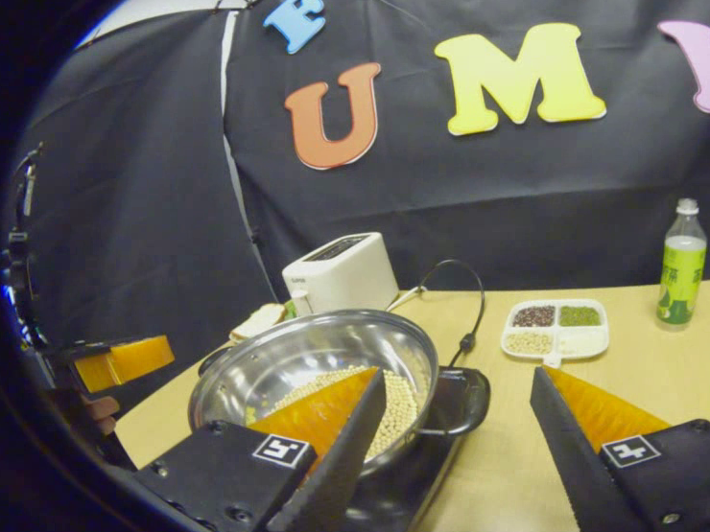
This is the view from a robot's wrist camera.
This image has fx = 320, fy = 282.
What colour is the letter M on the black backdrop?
Yellow
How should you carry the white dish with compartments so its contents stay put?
Keep it level and move slowly
How far does the green label at x=680, y=273 lie from the point of view of this shot?
22.5 centimeters.
How far away does the surface at x=457, y=356 sit from the point where this was shot?
41.3 centimeters.
Work out how far the surface at x=243, y=335 is from the camera's viewpoint.
59.3 centimeters.
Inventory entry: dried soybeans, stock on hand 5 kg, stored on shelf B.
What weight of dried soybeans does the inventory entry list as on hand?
The entry lists 5 kg of dried soybeans on hand.
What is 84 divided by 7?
12
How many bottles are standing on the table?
There is one bottle on the table.
Is the distance from the camera to the surface at x=546, y=58 greater than the distance to the surface at x=212, y=146? Reply YES or NO.
NO.
